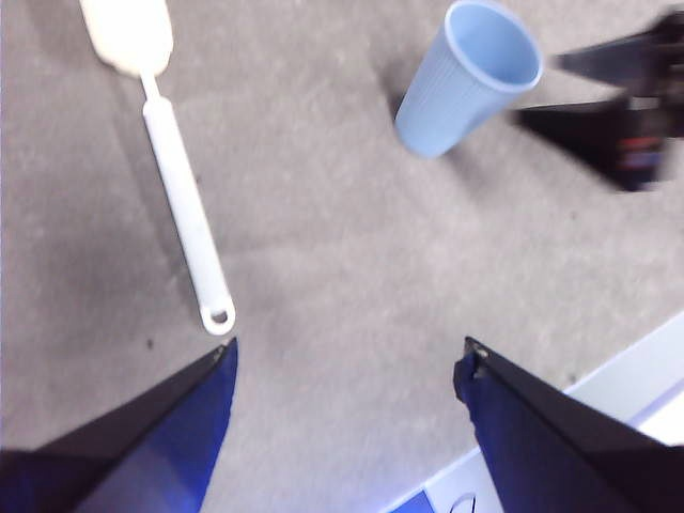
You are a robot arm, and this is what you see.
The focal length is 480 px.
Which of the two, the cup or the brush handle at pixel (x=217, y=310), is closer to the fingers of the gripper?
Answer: the brush handle
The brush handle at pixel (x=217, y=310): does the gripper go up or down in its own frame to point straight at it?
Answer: down
